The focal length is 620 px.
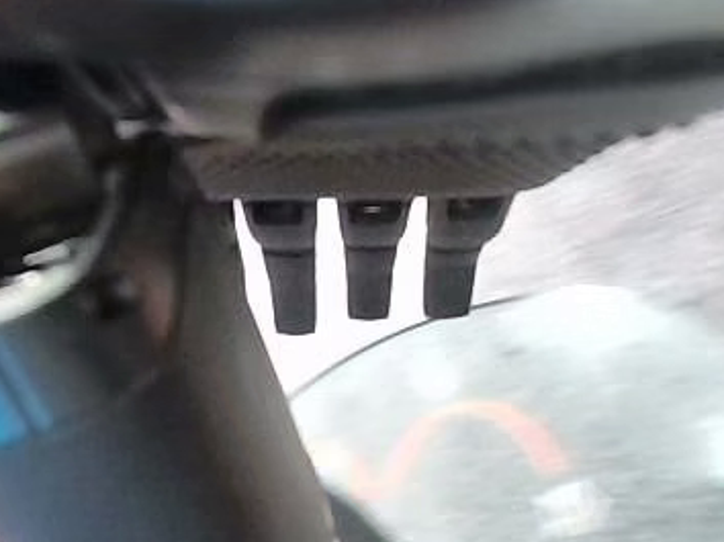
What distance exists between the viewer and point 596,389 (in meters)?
0.305

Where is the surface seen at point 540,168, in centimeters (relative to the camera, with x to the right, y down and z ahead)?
(1.9, -1.1, 7.2)

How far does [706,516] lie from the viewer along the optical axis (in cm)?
24.5

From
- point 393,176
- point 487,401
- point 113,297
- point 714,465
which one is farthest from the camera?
point 487,401

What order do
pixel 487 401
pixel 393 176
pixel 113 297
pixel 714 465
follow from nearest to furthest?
1. pixel 113 297
2. pixel 393 176
3. pixel 714 465
4. pixel 487 401

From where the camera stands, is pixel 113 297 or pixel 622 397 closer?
pixel 113 297

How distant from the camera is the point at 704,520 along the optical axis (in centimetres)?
24.4

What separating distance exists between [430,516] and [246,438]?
11.11 inches

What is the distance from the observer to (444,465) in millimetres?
332

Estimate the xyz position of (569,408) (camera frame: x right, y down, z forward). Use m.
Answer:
(0.102, 0.068, 0.307)

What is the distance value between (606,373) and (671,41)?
11.00 inches

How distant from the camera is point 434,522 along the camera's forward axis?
0.317m

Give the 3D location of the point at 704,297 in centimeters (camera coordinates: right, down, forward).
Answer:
(31.1, 2.7, 59.7)

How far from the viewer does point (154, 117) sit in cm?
5.9

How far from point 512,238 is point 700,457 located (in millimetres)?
544

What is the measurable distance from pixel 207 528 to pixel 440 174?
0.156 feet

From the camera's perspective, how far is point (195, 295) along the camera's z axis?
0.060m

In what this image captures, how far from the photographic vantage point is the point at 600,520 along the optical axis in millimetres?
268

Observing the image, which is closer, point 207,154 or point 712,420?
point 207,154

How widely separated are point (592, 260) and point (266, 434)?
0.677m

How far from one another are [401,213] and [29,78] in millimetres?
77

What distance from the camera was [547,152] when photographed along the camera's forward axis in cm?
6.9

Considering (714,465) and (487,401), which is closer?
(714,465)
